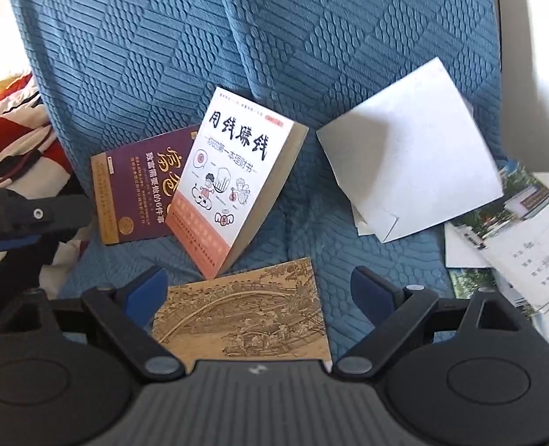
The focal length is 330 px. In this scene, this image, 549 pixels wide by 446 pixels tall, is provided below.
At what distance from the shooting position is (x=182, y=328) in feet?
1.15

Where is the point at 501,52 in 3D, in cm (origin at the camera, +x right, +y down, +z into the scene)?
(41.1, -28.7, 42.4)

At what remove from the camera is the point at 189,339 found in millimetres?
338

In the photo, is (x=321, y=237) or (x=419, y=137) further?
(x=321, y=237)

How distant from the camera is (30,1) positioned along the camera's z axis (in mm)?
324

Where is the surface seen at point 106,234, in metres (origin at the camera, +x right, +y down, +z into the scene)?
(-0.286, 0.025, 0.511)

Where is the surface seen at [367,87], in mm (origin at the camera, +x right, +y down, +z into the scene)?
(122, -172, 387)

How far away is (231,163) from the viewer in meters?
0.40

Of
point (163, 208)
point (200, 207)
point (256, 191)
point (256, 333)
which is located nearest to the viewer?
point (256, 333)

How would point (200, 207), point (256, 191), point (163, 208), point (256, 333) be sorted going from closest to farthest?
point (256, 333) < point (256, 191) < point (200, 207) < point (163, 208)

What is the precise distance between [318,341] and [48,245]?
44.8 cm

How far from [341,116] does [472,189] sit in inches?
7.50

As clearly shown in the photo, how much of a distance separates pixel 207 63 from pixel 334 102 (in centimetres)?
17.6

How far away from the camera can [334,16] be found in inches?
13.03

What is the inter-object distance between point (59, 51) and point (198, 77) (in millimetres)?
246

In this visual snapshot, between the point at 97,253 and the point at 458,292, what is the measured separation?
52.6 cm

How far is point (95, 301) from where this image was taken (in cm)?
7.9

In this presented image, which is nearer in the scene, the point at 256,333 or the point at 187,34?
the point at 256,333

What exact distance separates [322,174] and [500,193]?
24.5 cm

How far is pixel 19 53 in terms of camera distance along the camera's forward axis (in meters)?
1.18

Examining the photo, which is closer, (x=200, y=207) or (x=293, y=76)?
(x=293, y=76)

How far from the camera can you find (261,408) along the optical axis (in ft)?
0.16

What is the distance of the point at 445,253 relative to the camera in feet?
1.11
